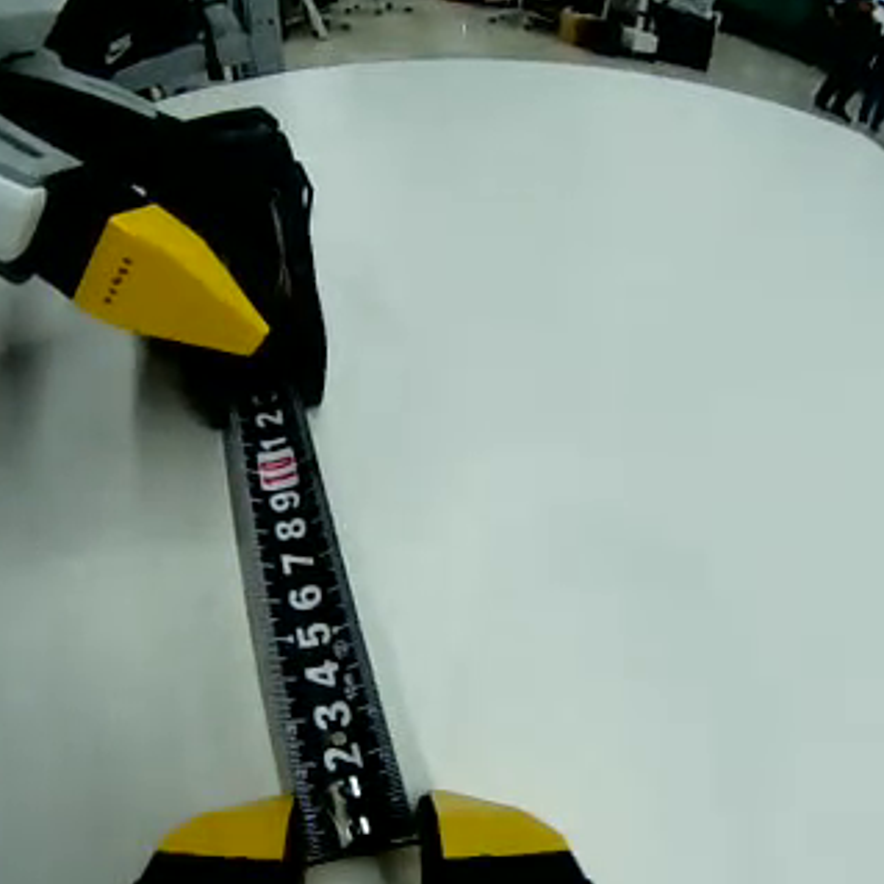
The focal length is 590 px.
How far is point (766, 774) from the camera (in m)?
0.123
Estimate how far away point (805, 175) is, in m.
0.343
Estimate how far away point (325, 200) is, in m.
0.269
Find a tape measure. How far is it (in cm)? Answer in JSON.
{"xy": [322, 708], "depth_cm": 12.5}
